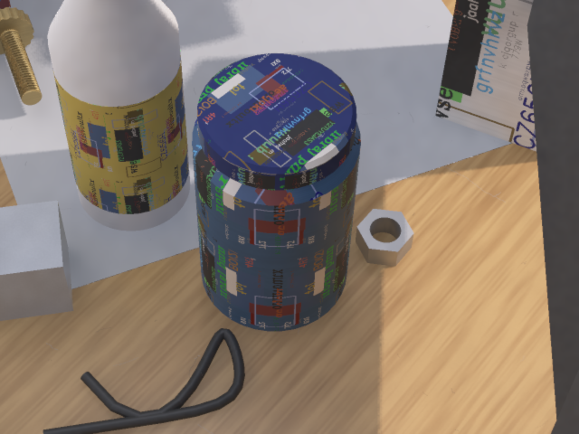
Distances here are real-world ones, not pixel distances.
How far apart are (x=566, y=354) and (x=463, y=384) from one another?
0.426 ft

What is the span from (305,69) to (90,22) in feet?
0.32

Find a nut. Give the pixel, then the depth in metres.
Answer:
[389,226], 0.633 metres

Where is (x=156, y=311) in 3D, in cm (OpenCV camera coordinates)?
(-6.7, 4.8, 60.6)

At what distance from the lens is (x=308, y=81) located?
1.723ft

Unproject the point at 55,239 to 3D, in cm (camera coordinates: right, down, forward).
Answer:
(-11.3, 1.1, 58.2)

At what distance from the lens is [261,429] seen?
1.867 feet

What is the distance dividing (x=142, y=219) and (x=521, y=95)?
21.2 cm

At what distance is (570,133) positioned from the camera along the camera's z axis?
48.0 centimetres

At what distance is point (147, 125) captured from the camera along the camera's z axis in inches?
22.50

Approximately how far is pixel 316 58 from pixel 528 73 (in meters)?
0.14

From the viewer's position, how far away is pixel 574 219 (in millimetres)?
461

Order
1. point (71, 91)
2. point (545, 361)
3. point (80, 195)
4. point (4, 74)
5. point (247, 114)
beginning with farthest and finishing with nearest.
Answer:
point (4, 74)
point (80, 195)
point (545, 361)
point (71, 91)
point (247, 114)

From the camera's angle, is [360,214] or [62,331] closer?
[62,331]

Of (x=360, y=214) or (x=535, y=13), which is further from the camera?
(x=360, y=214)

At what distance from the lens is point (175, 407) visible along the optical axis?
22.45 inches

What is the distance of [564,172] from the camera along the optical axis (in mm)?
485

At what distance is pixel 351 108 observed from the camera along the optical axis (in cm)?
51.7
